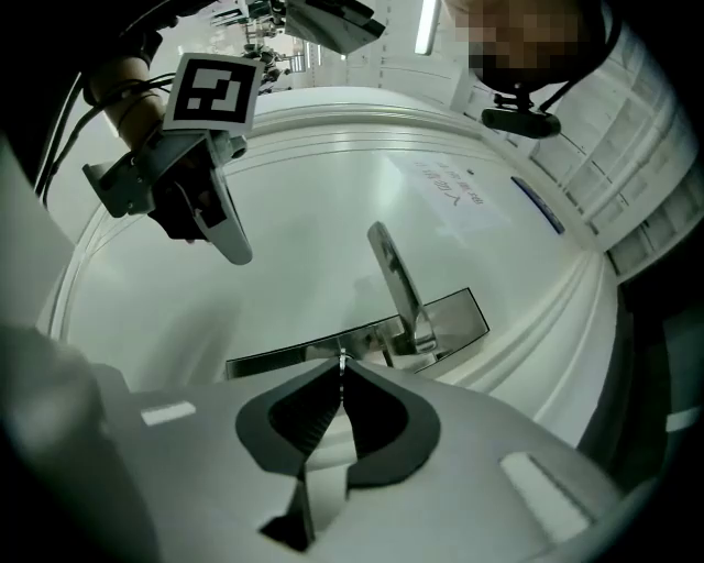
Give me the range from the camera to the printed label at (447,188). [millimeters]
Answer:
331
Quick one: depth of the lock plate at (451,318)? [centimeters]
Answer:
19
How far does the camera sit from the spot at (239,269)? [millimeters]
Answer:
213
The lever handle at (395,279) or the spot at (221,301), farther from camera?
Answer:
spot at (221,301)
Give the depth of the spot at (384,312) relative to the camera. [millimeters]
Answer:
197
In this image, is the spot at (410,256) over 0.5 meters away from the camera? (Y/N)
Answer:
N.
